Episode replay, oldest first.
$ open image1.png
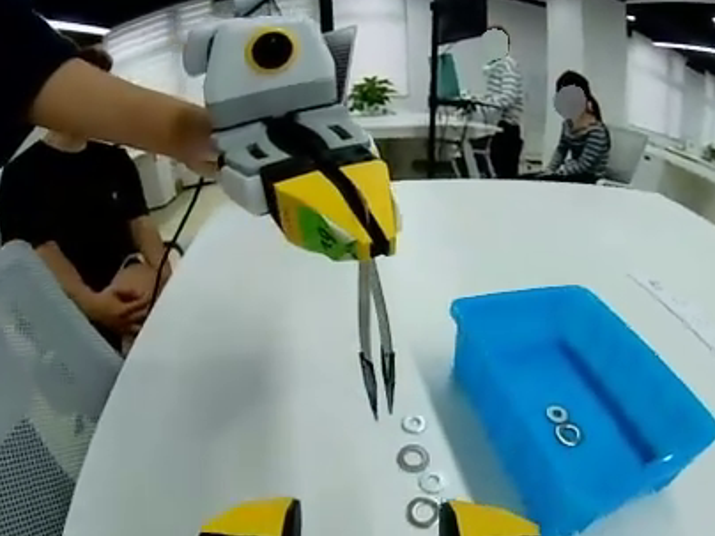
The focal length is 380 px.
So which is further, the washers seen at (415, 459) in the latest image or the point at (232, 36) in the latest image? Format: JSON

{"value": "washers seen at (415, 459) in the latest image"}

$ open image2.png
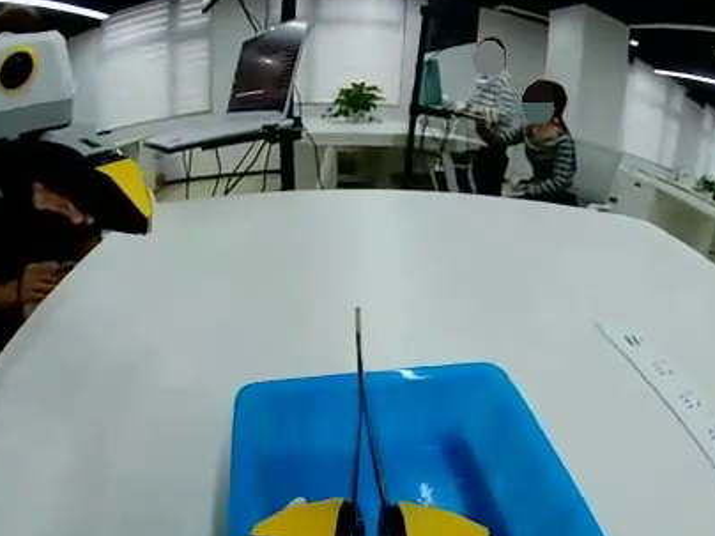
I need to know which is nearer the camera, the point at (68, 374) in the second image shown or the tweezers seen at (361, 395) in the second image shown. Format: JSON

{"value": "tweezers seen at (361, 395) in the second image shown"}

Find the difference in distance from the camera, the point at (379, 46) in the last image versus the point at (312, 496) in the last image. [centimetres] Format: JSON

{"value_cm": 363.6}

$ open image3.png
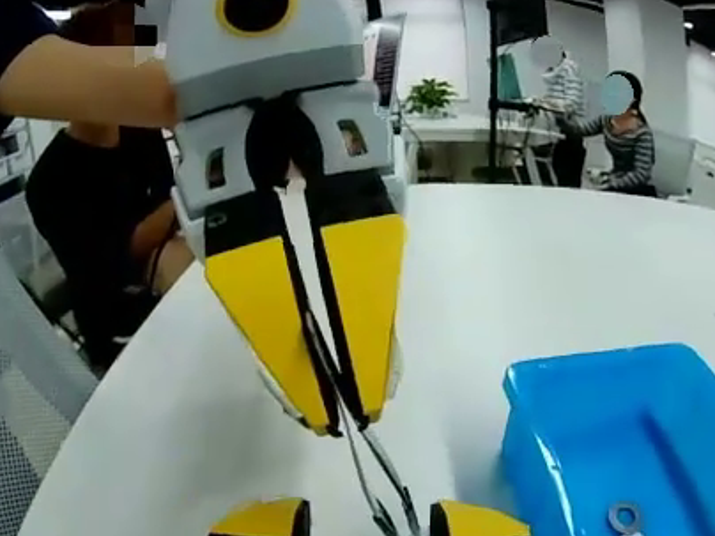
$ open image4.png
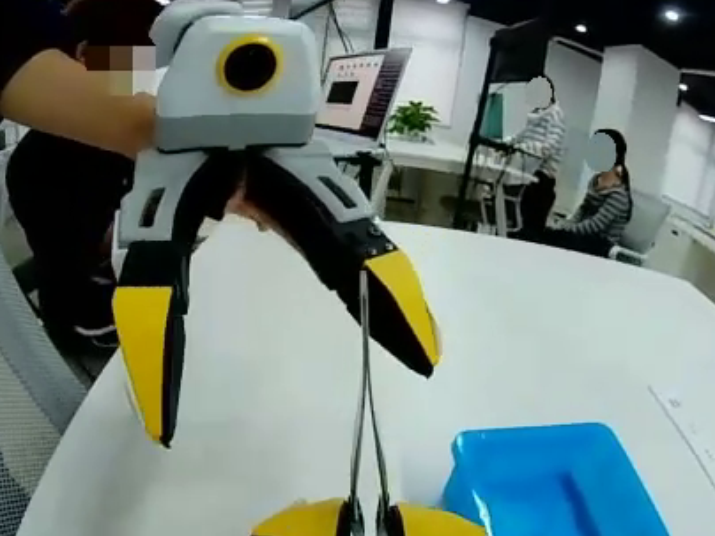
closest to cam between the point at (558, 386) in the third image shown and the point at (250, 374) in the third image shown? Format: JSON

{"value": "point at (558, 386) in the third image shown"}

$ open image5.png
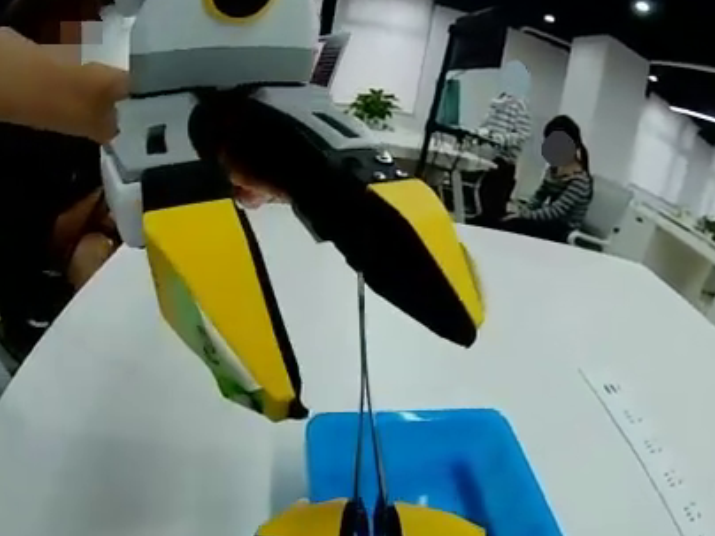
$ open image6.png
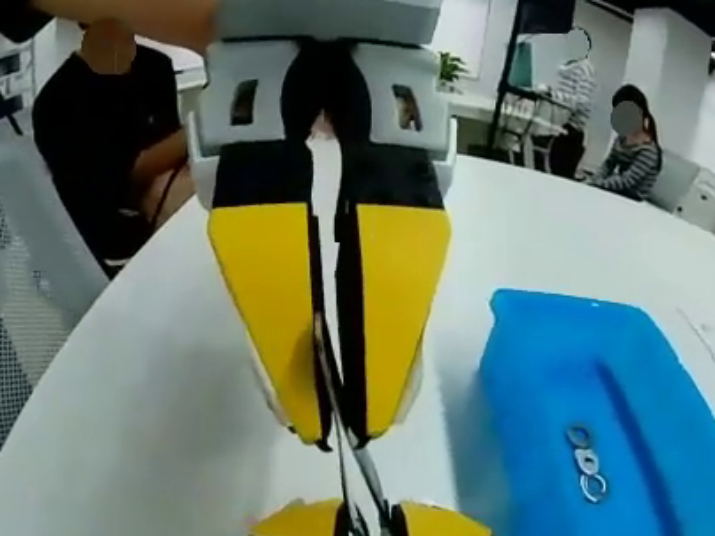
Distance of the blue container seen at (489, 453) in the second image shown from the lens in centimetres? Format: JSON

{"value_cm": 15.4}

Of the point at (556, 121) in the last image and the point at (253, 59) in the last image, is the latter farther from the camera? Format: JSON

{"value": false}

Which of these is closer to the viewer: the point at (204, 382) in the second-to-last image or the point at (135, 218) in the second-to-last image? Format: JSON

{"value": "point at (135, 218) in the second-to-last image"}

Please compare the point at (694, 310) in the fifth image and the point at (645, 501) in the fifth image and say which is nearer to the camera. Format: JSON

{"value": "point at (645, 501) in the fifth image"}

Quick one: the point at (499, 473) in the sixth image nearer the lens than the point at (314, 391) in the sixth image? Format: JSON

{"value": false}

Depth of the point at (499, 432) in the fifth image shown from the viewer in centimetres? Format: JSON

{"value_cm": 19.6}

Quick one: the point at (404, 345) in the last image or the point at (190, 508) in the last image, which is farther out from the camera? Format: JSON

{"value": "point at (190, 508) in the last image"}

